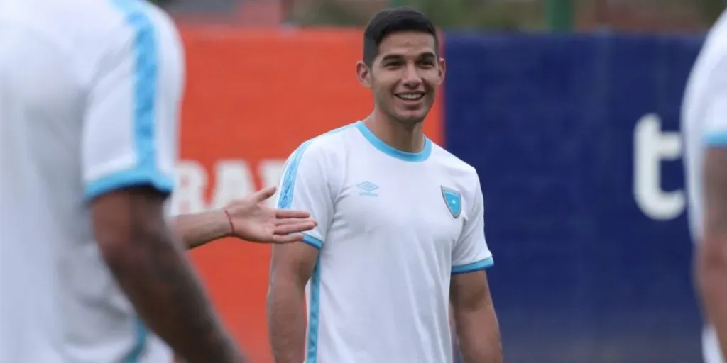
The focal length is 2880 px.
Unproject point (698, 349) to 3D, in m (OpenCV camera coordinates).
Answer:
(2.52, 1.27, 21.70)

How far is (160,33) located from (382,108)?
4.68m

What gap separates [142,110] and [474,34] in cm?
1567

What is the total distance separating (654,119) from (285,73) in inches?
127

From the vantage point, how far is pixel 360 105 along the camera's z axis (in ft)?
65.2

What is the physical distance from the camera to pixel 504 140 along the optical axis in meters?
20.7

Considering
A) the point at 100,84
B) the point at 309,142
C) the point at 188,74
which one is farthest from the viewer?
the point at 188,74

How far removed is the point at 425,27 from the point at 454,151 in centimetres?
1035

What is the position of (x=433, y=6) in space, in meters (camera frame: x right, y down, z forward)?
(1.44, -3.62, 59.37)

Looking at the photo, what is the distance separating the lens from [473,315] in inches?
387

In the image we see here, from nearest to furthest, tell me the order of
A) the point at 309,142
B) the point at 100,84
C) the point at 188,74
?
1. the point at 100,84
2. the point at 309,142
3. the point at 188,74

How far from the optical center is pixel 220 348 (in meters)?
5.29

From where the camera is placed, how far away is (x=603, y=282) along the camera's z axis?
21.2 metres

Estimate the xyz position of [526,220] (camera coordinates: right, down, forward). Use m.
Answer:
(1.18, 0.28, 20.80)

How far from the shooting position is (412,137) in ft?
32.1

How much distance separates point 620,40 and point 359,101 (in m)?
2.41

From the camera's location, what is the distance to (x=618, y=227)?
2120 centimetres

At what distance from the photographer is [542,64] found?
20922mm

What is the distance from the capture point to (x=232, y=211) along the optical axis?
23.5 ft

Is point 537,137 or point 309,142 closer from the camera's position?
point 309,142

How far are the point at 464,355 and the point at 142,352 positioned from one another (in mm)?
4451

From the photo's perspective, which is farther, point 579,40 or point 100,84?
point 579,40
